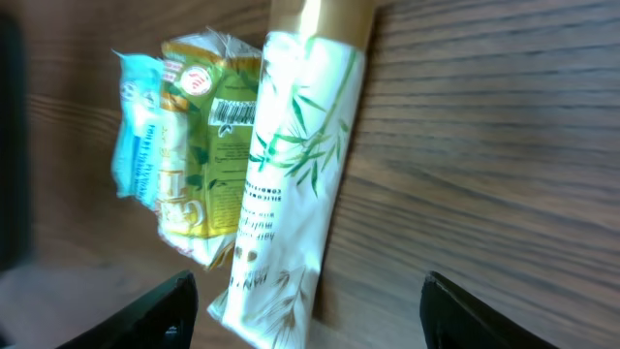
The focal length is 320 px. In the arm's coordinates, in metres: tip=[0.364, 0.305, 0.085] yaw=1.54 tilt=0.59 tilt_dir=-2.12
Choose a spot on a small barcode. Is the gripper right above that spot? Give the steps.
Small barcode: pixel (231, 112)
Spot straight below the gripper: (390, 216)
Offset right in the picture ≈ -0.083 m
Offset up in the picture ≈ 0.055 m
Picture right, in the arm's axes = (cos(yaw), sin(yaw)) = (cos(1.54), sin(1.54)) = (0.031, 1.000)
Picture up, in the arm's axes = (-sin(yaw), cos(yaw)) = (-1.000, 0.031)
Move = offset right * picture right + offset up * picture up = -0.083 * (0.031, 1.000) + 0.055 * (-1.000, 0.031) = (-0.058, -0.081) m
Target = tip + move = (0.364, 0.305) + (-0.058, -0.081) = (0.306, 0.224) m
Distance to move = sqrt((-0.058)^2 + (-0.081)^2) = 0.100 m
Lined up (within 0.02 m)? 0.100 >= 0.02, so no
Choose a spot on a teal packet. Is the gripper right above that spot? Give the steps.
Teal packet: pixel (137, 160)
Spot straight below the gripper: (390, 216)
Offset right in the picture ≈ -0.177 m
Offset up in the picture ≈ 0.024 m
Picture right, in the arm's axes = (cos(yaw), sin(yaw)) = (cos(1.54), sin(1.54)) = (0.031, 1.000)
Picture up, in the arm's axes = (-sin(yaw), cos(yaw)) = (-1.000, 0.031)
Move = offset right * picture right + offset up * picture up = -0.177 * (0.031, 1.000) + 0.024 * (-1.000, 0.031) = (-0.029, -0.176) m
Target = tip + move = (0.364, 0.305) + (-0.029, -0.176) = (0.335, 0.129) m
Distance to move = sqrt((-0.029)^2 + (-0.176)^2) = 0.178 m
Lined up (within 0.02 m)? 0.178 >= 0.02, so no
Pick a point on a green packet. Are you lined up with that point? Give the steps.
Green packet: pixel (211, 63)
Spot straight below the gripper: (390, 216)
Offset right in the picture ≈ -0.078 m
Offset up in the picture ≈ 0.079 m
Picture right, in the arm's axes = (cos(yaw), sin(yaw)) = (cos(1.54), sin(1.54)) = (0.031, 1.000)
Picture up, in the arm's axes = (-sin(yaw), cos(yaw)) = (-1.000, 0.031)
Move = offset right * picture right + offset up * picture up = -0.078 * (0.031, 1.000) + 0.079 * (-1.000, 0.031) = (-0.081, -0.076) m
Target = tip + move = (0.364, 0.305) + (-0.081, -0.076) = (0.283, 0.229) m
Distance to move = sqrt((-0.081)^2 + (-0.076)^2) = 0.111 m
Lined up (within 0.02 m)? 0.111 >= 0.02, so no
